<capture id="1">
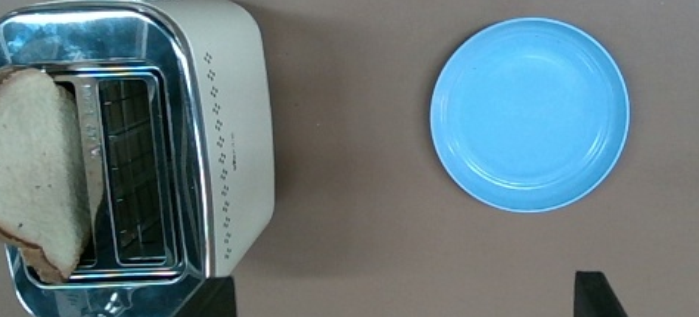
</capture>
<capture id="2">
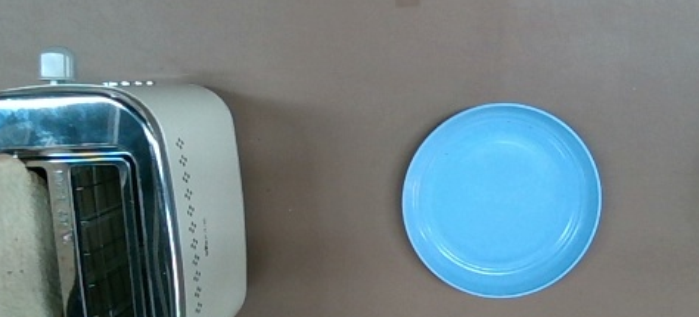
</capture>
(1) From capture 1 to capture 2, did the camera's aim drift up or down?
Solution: Up
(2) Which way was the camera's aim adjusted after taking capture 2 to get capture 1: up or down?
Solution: Down
